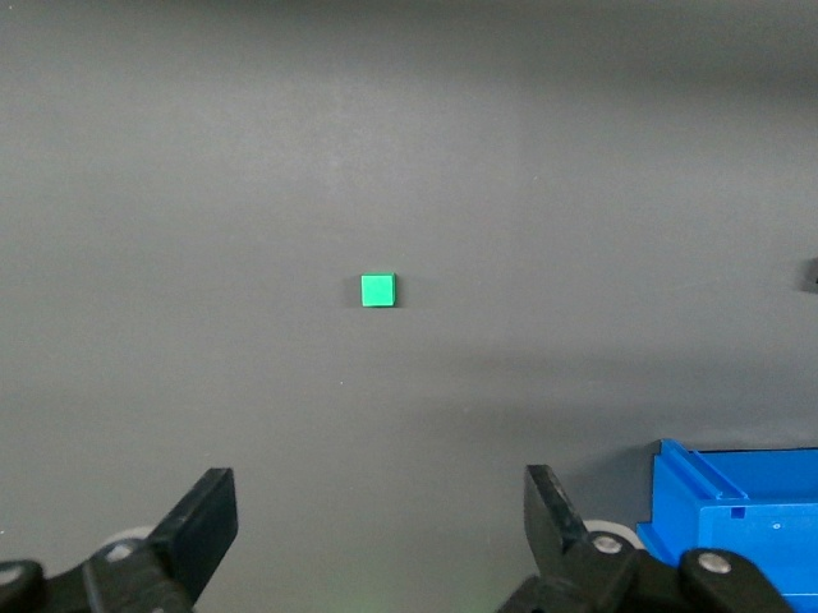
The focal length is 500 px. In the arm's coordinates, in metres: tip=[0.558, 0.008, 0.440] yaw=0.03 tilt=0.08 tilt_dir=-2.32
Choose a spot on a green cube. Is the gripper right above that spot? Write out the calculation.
Green cube: pixel (378, 293)
Where the gripper would land: (424, 310)
Gap right in the picture ≈ -0.050 m
Gap up in the picture ≈ 0.027 m
Picture right, in the arm's axes = (cos(yaw), sin(yaw)) = (cos(0.03), sin(0.03)) = (1.000, 0.030)
Picture up, in the arm's axes = (-sin(yaw), cos(yaw)) = (-0.030, 1.000)
Move = gap right × picture right + gap up × picture up = -0.050 × (1.000, 0.030) + 0.027 × (-0.030, 1.000) = (-0.051, 0.025) m
New position = tip + move = (0.558, 0.008) + (-0.051, 0.025) = (0.507, 0.033) m
Length of the move = √((-0.051)² + 0.025²) = 0.057 m
Lined up (within 0.02 m)? 0.057 ≥ 0.02, so no
